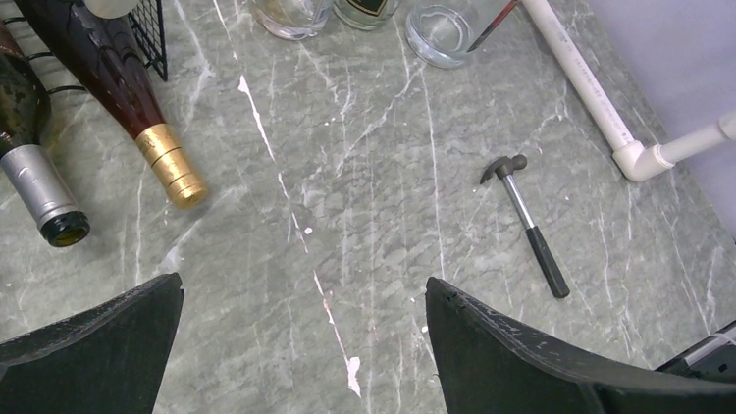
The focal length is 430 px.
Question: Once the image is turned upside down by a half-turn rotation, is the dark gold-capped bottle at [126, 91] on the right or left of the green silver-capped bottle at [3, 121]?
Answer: left

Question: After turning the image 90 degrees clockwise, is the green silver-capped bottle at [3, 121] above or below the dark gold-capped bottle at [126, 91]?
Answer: above

